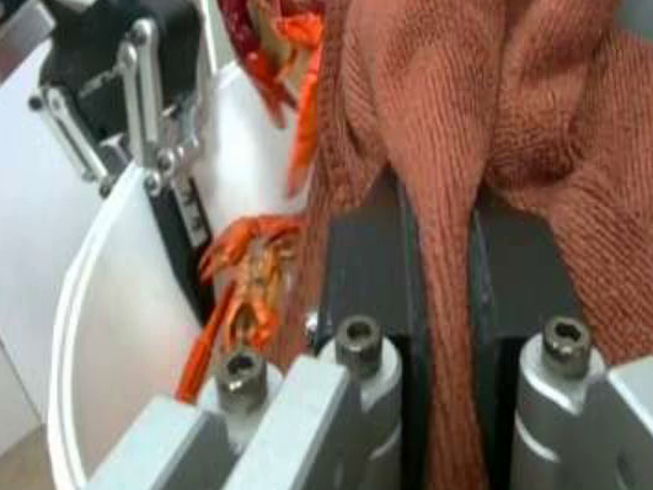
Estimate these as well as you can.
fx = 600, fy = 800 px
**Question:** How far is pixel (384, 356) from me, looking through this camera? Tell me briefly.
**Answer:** The camera is 9.0cm from pixel (384, 356).

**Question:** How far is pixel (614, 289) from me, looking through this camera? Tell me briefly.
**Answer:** The camera is 11.4cm from pixel (614, 289).

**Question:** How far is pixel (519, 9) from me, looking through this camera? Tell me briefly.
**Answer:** The camera is 13.9cm from pixel (519, 9).

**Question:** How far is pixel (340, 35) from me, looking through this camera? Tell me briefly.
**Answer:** The camera is 15.2cm from pixel (340, 35).

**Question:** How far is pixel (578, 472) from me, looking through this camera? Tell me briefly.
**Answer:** The camera is 8.3cm from pixel (578, 472).

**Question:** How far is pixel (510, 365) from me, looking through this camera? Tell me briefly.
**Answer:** The camera is 9.0cm from pixel (510, 365).

